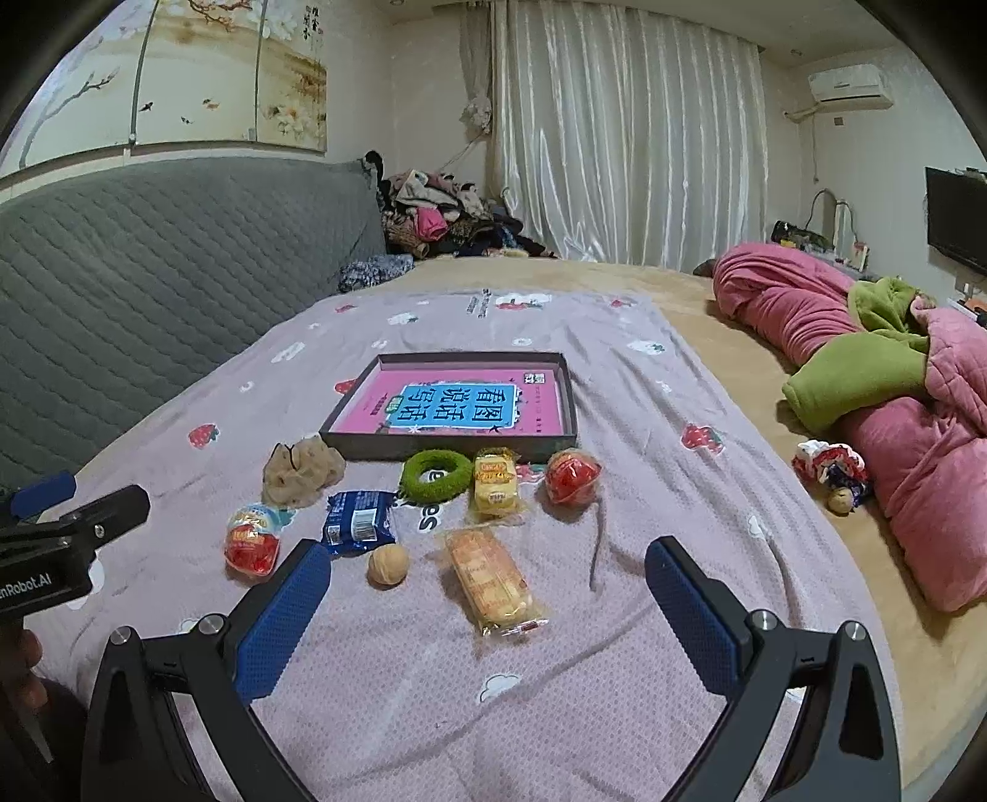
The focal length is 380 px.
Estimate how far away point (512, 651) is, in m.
0.22
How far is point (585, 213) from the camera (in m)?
2.25
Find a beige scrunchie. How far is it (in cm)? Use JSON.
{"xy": [302, 470], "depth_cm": 35.6}
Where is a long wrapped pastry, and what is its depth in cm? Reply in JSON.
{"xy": [493, 580], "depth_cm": 24.5}
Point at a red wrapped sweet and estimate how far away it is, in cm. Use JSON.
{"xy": [573, 476], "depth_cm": 31.7}
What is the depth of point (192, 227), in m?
0.61
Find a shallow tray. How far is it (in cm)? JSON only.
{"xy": [558, 395], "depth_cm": 52.1}
